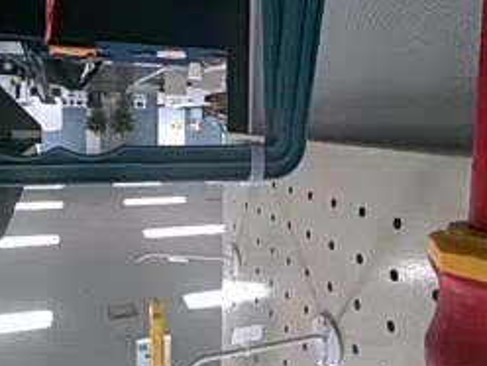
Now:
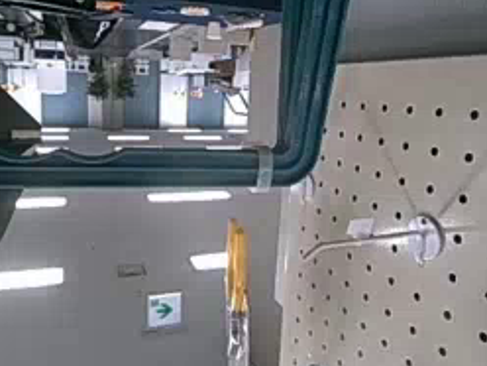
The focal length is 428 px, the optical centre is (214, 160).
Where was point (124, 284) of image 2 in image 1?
[115, 326]
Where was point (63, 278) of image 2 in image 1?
[53, 321]
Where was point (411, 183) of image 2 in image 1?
[314, 277]
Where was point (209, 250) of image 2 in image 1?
[202, 288]
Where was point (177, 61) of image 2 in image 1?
[173, 96]
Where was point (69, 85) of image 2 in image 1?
[66, 121]
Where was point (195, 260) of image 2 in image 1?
[187, 299]
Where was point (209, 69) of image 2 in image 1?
[204, 103]
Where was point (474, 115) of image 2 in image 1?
[361, 212]
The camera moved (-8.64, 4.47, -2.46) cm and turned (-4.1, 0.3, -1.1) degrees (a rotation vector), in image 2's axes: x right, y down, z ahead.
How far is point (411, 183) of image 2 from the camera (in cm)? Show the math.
Match in image 1: (314, 277)
Lens distortion: small
With the camera's turn undone = (314, 277) rotated by (4.1, -0.3, 1.1) degrees = (308, 246)
Parallax in x = 308 - 411 = -103 px
Pixels from centre = 308 - 214 = 94 px
Depth = (focal length · move right - pixels from centre · move ahead) / parallax = (428 · (-8.64) - 94 · (-2.46)) / (-103) = (-3697.92 - (-231.24)) / (-103) = -3466.68 / (-103) = 33.7 cm
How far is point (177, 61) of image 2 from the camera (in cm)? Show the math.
Match in image 1: (173, 96)
Lens distortion: small
With the camera's turn undone = (173, 96) rotated by (4.1, -0.3, 1.1) degrees = (172, 63)
Parallax in x = 172 - 177 = -5 px, too small to triangulate
Estimated depth ≈ 599.5 cm
